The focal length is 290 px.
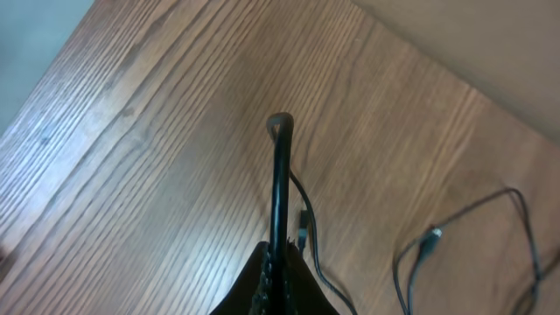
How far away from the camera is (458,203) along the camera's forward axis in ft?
1.126

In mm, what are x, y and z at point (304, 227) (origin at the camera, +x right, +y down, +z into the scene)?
(25, 74, 303)

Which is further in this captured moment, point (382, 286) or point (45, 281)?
point (382, 286)

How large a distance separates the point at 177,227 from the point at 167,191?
0.037 metres

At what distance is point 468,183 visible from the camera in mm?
347

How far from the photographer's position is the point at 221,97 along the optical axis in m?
0.300

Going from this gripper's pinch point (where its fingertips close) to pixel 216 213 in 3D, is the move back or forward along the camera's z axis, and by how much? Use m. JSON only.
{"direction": "forward", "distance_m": 0.198}

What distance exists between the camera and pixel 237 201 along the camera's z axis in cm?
29.8

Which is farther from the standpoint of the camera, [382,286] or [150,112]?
[382,286]

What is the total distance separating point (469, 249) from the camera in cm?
34.3

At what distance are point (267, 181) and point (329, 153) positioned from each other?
0.250 ft

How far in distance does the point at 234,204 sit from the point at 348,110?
0.163 m

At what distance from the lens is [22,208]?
0.859 feet

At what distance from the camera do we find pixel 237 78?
0.303 m

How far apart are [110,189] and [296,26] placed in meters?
0.259

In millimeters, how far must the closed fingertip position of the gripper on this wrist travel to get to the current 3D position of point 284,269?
22

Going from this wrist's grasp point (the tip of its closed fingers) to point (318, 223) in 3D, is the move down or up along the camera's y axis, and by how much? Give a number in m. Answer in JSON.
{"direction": "down", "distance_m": 0.038}

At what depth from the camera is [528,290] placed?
356mm

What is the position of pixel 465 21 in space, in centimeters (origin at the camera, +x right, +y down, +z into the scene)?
(16.4, -12.2, 25.0)

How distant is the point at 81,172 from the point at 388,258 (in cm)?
33.6

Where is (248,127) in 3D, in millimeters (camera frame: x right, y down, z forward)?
(-34, -33, 303)

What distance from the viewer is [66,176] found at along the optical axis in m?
0.269

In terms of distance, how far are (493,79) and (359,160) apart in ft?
0.537

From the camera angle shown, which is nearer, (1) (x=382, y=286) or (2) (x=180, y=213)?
(2) (x=180, y=213)

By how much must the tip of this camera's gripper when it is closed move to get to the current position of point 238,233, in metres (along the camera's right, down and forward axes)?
(-0.043, 0.044, 0.201)
